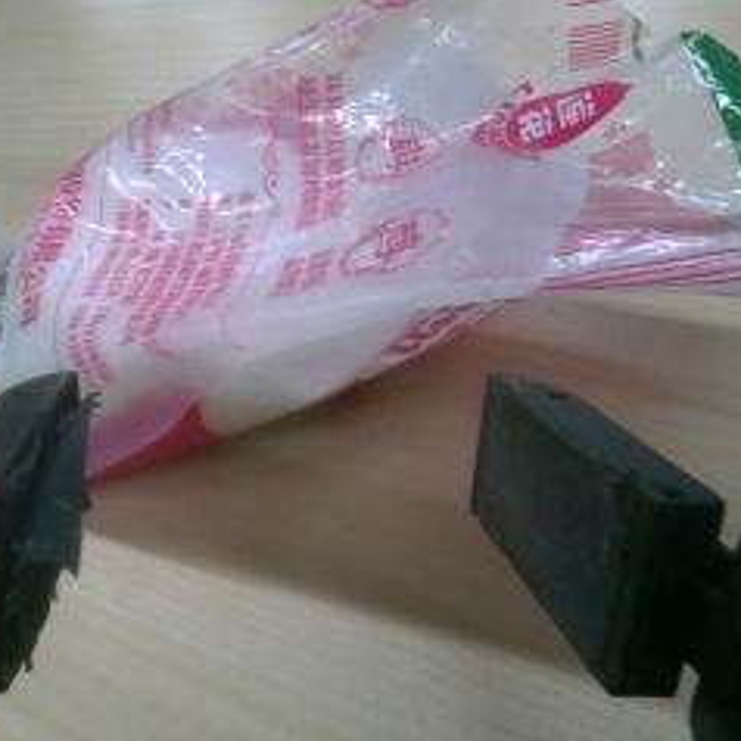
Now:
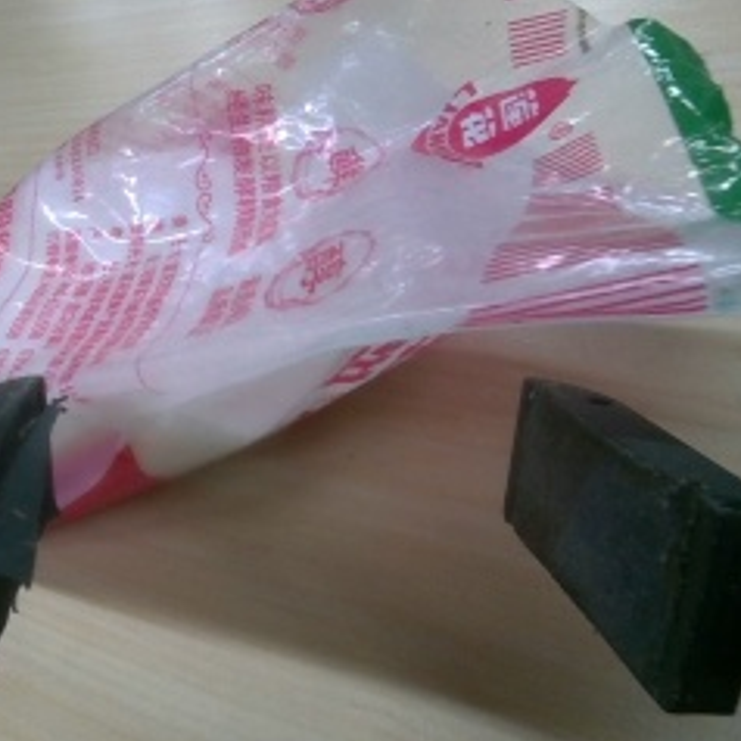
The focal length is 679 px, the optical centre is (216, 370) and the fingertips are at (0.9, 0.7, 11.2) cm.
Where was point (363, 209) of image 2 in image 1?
[425, 193]
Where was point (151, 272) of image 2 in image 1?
[219, 242]
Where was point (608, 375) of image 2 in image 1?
[636, 362]
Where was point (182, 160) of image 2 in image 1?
[250, 140]
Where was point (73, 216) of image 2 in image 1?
[142, 186]
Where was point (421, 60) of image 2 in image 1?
[483, 59]
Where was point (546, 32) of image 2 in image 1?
[603, 39]
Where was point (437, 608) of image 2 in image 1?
[469, 564]
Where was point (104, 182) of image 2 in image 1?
[174, 156]
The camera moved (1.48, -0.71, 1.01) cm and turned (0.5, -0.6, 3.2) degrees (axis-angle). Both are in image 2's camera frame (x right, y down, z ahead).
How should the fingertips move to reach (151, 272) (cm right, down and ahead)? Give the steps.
Same point in image 1: (219, 242)
Lens distortion: small
With the camera's turn undone = (219, 242) rotated by (-0.5, 0.6, -3.2) degrees = (219, 248)
Parallax in x = 219 - 151 = 68 px
Pixels from centre = 219 - 216 = 3 px
Depth = (focal length × move right - pixels from centre × move ahead) / parallax = (679 × 1.48 - 3 × 1.01) / 68 = (1004.92 - 3.03) / 68 = 1001.89 / 68 = 14.7 cm
Right of the camera = (x - centre x) × depth / focal length = (151 - 216) × 14.7 / 679 = -1.4 cm
Down from the camera = (y - centre y) × depth / focal length = (272 - 370) × 14.7 / 679 = -2.1 cm
From the fingertips = (right, down, depth) - fingertips = (-1.4, -2.1, 14.7) - (0.9, 0.7, 11.2) = (-2.3, -2.8, 3.5) cm
Would closing now pinch that exact spot? no
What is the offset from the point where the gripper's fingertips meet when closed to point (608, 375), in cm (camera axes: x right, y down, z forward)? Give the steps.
Same point in image 1: (636, 362)
Lens distortion: small
With the camera's turn undone = (636, 362) rotated by (-0.5, 0.6, -3.2) degrees = (645, 344)
Parallax in x = 645 - 608 = 37 px
Pixels from centre = 645 - 216 = 429 px
Depth = (focal length × move right - pixels from centre × move ahead) / parallax = (679 × 1.48 - 429 × 1.01) / 37 = (1004.92 - 433.29) / 37 = 571.63 / 37 = 15.4 cm
Right of the camera = (x - centre x) × depth / focal length = (608 - 216) × 15.4 / 679 = 8.9 cm
Down from the camera = (y - centre y) × depth / focal length = (375 - 370) × 15.4 / 679 = 0.1 cm
From the fingertips = (right, down, depth) - fingertips = (8.9, 0.1, 15.4) - (0.9, 0.7, 11.2) = (8.0, -0.6, 4.2) cm
Would closing now pinch that exact spot? no
